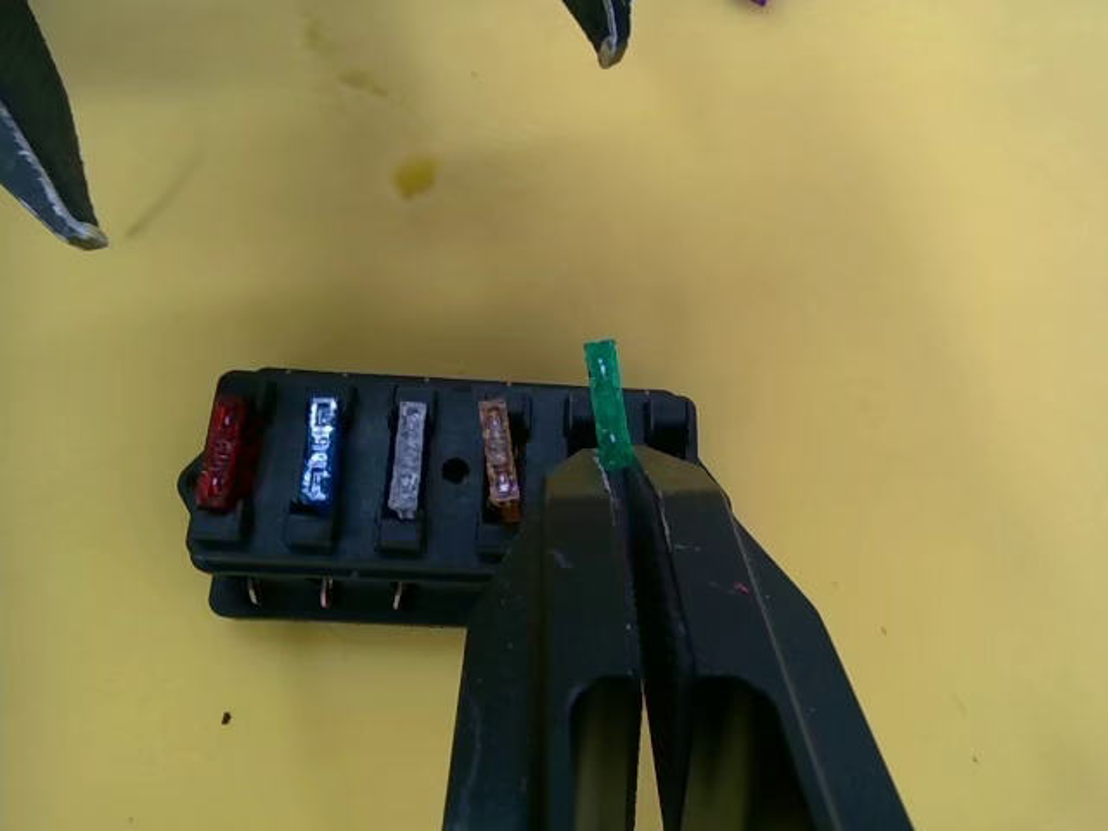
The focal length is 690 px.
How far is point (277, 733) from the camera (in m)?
0.128
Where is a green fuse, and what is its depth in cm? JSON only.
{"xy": [606, 407], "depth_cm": 10.1}
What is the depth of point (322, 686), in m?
0.132
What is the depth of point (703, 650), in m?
0.061
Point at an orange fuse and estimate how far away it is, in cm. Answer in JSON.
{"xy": [501, 457], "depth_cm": 12.1}
